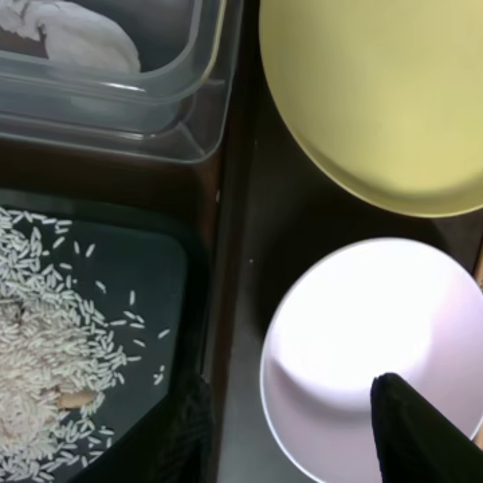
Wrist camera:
the white bowl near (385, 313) camera distance (m) = 0.25
the white bowl left-right relation to gripper = right
